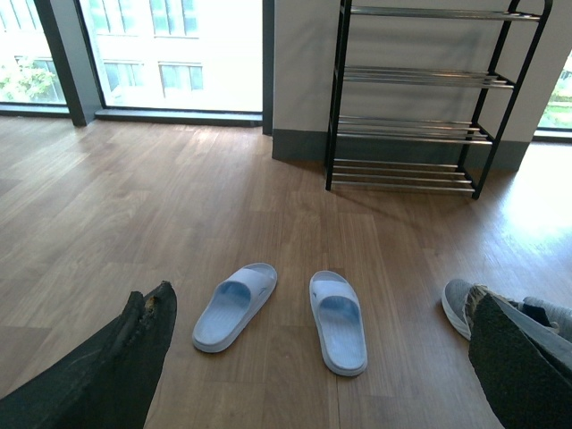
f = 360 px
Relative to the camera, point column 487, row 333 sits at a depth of 0.088 metres.
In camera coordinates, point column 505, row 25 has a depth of 1.091 metres.
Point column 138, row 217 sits 1.010 metres from the camera.
